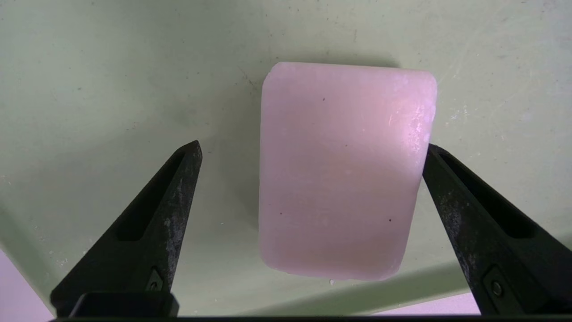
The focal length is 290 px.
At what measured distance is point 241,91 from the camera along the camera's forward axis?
0.386 feet

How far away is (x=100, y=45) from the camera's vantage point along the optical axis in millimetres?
118

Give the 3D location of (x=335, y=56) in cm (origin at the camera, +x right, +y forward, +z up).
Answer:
(1.9, 10.9, 4.0)

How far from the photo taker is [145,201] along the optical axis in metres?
0.09

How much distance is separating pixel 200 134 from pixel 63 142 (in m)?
0.07

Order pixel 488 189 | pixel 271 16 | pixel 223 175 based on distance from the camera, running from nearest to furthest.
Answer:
pixel 488 189
pixel 271 16
pixel 223 175

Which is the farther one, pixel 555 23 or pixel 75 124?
pixel 75 124

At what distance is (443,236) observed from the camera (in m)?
0.13

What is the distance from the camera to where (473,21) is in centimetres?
10.0

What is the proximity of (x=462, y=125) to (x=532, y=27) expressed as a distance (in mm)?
38

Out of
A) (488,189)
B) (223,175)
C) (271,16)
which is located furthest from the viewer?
(223,175)

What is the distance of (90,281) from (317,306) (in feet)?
0.39

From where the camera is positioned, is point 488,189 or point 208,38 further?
point 208,38

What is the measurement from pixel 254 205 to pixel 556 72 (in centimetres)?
12.7

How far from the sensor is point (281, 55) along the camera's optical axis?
0.364ft

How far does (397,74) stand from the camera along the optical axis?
8.6 cm

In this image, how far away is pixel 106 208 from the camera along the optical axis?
14.7 cm

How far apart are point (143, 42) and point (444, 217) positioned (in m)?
0.13

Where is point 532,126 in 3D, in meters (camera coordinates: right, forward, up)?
(0.094, 0.109, 0.014)

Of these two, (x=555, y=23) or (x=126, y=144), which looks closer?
(x=555, y=23)

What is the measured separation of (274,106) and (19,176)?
0.478ft

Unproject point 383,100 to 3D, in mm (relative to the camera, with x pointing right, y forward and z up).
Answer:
(29, 86, 19)

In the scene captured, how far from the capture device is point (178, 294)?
0.16 metres
